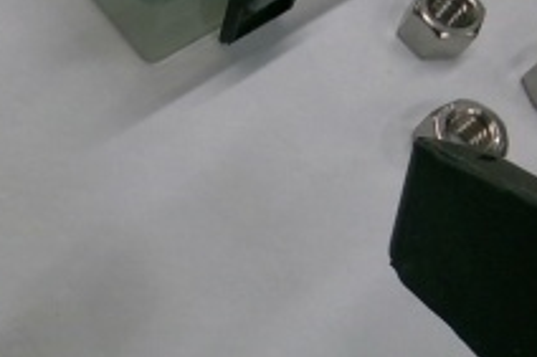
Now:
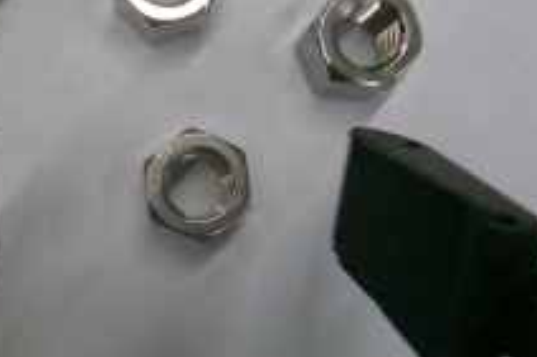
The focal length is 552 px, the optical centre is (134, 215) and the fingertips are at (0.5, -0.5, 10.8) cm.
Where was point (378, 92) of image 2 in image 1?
out of view
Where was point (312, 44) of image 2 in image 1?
out of view
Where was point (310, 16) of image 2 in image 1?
[533, 62]
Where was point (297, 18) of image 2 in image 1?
[524, 62]
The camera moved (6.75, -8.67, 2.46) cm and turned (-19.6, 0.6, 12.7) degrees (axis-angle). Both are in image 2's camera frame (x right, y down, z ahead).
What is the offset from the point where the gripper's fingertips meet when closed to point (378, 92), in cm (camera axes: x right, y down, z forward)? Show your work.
Same point in image 1: out of view, so can't triangulate
Depth ≈ 11.5 cm
Right of the camera = (x - centre x) × depth / focal length = (378 - 134) × 11.5 / 552 = 5.1 cm
Down from the camera = (y - centre y) × depth / focal length = (92 - 215) × 11.5 / 552 = -2.6 cm
From the fingertips = (right, down, depth) - fingertips = (5.1, -2.6, 11.5) - (0.5, -0.5, 10.8) = (4.6, -2.1, 0.7) cm
Between the fingers? no
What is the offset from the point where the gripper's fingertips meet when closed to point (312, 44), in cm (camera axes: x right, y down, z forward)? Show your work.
Same point in image 1: out of view, so can't triangulate
Depth ≈ 11.3 cm
Right of the camera = (x - centre x) × depth / focal length = (312 - 134) × 11.3 / 552 = 3.6 cm
Down from the camera = (y - centre y) × depth / focal length = (44 - 215) × 11.3 / 552 = -3.5 cm
From the fingertips = (right, down, depth) - fingertips = (3.6, -3.5, 11.3) - (0.5, -0.5, 10.8) = (3.1, -3.0, 0.5) cm
Between the fingers? no
